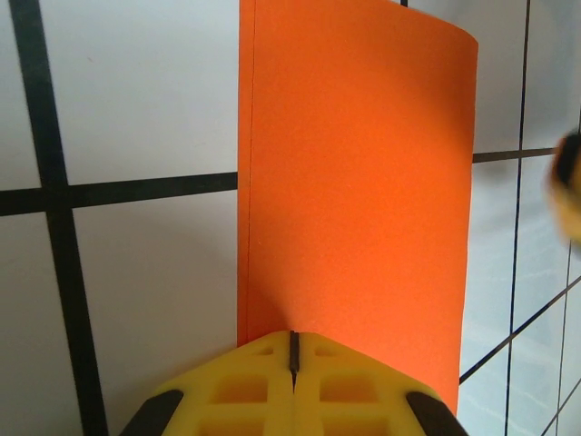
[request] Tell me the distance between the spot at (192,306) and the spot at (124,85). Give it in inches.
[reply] 1.8
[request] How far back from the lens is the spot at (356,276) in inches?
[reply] 4.4
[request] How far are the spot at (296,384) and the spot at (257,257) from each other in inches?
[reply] 1.2
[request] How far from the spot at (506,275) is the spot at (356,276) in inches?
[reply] 4.7
